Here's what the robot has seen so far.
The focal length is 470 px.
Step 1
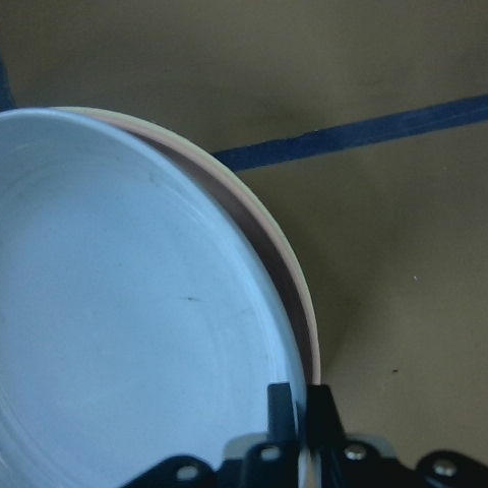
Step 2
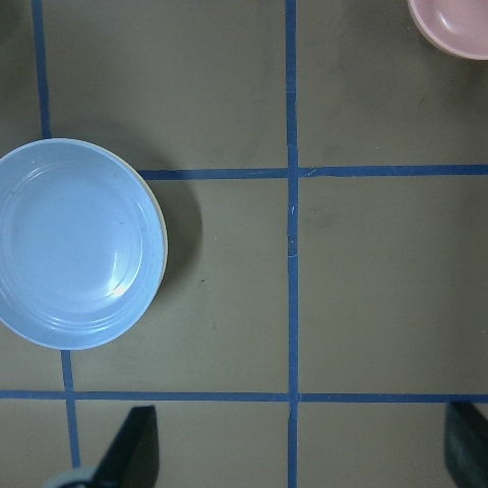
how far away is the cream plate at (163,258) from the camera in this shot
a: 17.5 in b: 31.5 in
a
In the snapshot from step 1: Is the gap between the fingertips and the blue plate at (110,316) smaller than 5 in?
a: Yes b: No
a
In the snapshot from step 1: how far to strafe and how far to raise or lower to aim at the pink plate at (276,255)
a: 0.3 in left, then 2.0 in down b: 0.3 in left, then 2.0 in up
b
